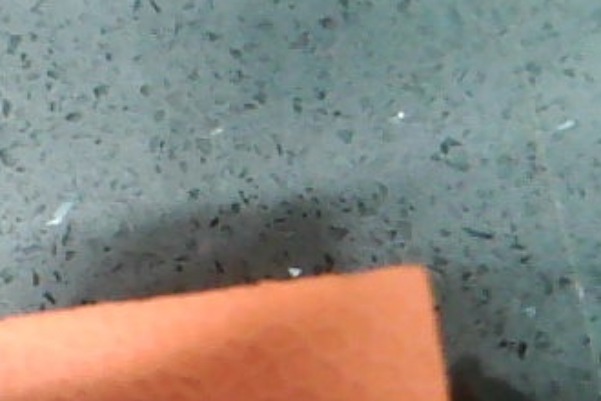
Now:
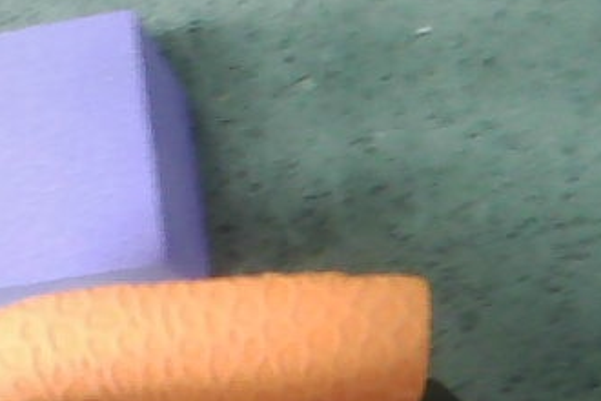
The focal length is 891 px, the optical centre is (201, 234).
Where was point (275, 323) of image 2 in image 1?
moved
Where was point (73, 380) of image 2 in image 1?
moved
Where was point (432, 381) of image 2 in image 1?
on the gripper
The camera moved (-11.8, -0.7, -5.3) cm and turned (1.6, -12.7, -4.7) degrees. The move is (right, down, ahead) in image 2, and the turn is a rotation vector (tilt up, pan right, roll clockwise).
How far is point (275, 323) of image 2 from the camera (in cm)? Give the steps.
Match in image 1: it moved, so can't triangulate
Estimated depth ≈ 10.5 cm
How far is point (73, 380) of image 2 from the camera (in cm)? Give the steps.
Match in image 1: it moved, so can't triangulate
Estimated depth ≈ 10.4 cm
